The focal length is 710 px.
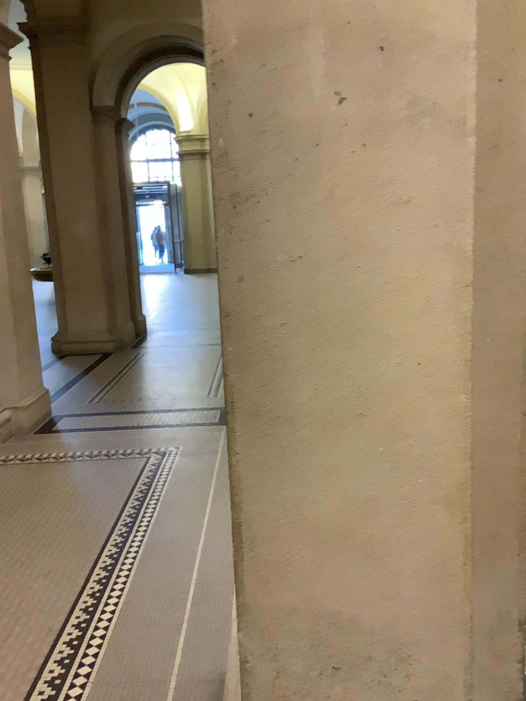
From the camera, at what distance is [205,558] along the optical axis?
11.4 feet

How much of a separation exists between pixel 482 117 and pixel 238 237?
0.60m

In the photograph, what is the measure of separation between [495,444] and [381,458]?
346mm

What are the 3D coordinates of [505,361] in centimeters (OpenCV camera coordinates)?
(58, 3, 170)

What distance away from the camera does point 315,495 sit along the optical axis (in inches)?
62.0

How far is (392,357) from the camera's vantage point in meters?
1.52

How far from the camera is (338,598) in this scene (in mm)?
1618

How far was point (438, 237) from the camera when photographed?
4.81 feet

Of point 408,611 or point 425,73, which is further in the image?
point 408,611

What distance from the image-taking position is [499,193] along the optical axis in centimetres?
160

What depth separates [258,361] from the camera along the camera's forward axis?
1519mm

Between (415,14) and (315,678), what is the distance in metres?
1.46

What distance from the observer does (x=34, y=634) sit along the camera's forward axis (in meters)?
2.89

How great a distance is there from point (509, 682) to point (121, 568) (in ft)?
6.80

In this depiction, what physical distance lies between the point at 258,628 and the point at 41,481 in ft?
11.2

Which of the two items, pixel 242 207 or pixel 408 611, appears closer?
pixel 242 207

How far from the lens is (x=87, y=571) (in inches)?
134

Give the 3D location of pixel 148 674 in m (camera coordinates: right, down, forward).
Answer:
(-0.42, 1.18, 2.60)

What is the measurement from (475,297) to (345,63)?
0.59 m

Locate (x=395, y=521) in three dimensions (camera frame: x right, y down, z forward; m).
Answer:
(0.30, 0.38, 1.58)
